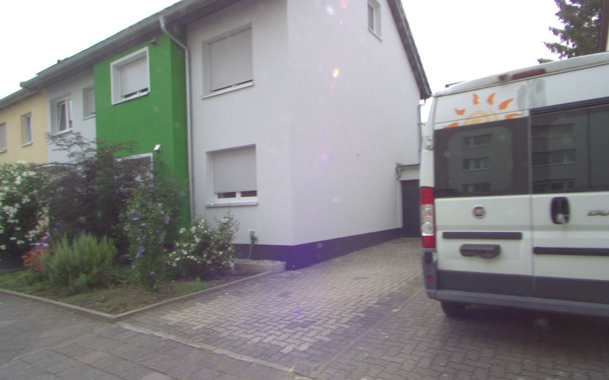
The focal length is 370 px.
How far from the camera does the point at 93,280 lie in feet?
21.4

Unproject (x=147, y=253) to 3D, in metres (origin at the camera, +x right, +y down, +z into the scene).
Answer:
(-2.61, 1.02, 6.16)

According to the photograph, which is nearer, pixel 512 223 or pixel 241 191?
pixel 512 223

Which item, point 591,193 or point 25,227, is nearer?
point 591,193

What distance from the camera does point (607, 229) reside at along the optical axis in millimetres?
2991

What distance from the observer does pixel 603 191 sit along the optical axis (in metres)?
2.98

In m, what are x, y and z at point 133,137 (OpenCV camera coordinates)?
(-4.67, -1.38, 10.32)

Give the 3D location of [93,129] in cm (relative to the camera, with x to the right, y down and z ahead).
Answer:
(-694, -191, 1246)

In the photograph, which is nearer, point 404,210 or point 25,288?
point 25,288

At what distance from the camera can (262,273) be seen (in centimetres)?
740

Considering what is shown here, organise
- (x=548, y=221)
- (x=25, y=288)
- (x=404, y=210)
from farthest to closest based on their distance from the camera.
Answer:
1. (x=404, y=210)
2. (x=25, y=288)
3. (x=548, y=221)

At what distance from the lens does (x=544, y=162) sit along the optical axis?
3.23 meters

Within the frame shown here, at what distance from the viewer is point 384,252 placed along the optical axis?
1023 centimetres

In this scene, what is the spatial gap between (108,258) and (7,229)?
3311mm

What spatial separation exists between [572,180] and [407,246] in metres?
8.31

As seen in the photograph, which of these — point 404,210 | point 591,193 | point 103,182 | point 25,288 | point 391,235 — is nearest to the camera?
point 591,193

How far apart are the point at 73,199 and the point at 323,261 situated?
5.79 metres

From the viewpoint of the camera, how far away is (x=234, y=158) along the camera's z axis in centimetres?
918

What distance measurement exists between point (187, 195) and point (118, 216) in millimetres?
1690

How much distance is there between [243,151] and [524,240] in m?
6.85

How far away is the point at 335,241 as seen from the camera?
9439mm

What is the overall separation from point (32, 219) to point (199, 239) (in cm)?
464

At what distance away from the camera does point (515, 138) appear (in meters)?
3.32
